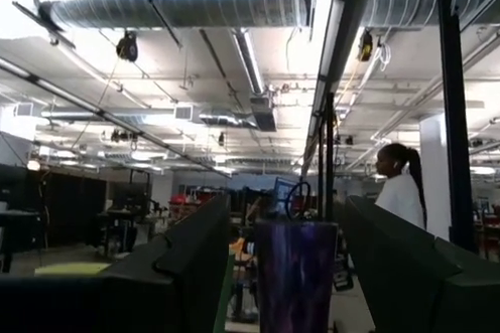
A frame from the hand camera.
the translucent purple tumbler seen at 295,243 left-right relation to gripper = right
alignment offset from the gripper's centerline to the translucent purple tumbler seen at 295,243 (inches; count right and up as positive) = 0.8, -5.3
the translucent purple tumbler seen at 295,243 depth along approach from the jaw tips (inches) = 6.7
